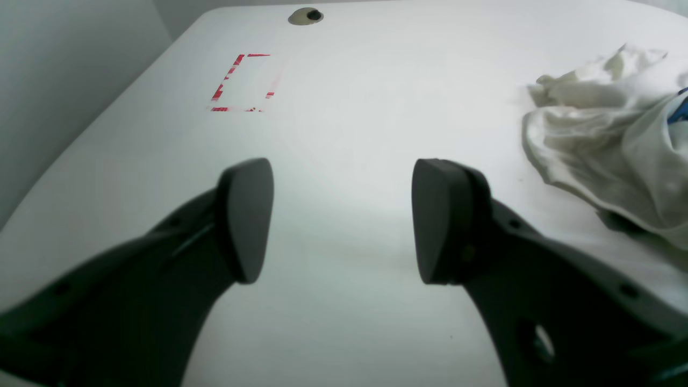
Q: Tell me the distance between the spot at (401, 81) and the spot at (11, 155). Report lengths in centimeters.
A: 55.9
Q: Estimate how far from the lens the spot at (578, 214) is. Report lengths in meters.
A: 0.235
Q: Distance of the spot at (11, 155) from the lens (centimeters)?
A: 40.7
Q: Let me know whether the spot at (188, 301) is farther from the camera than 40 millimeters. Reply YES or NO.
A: YES
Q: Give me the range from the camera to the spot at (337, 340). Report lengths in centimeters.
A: 19.1
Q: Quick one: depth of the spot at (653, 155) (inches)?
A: 8.3
